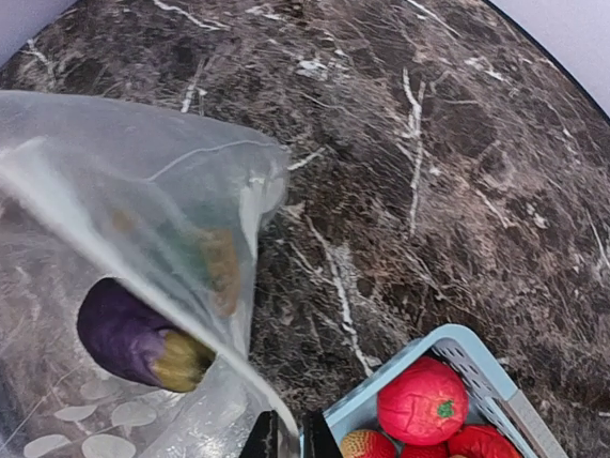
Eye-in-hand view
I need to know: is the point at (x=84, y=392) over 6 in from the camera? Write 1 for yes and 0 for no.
1
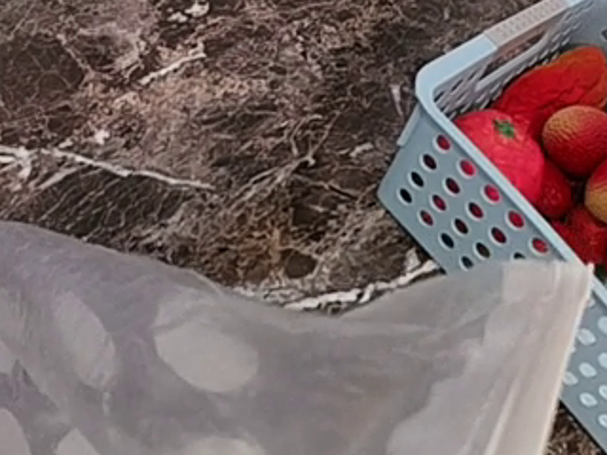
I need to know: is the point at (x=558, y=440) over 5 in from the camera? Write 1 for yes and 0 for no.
1
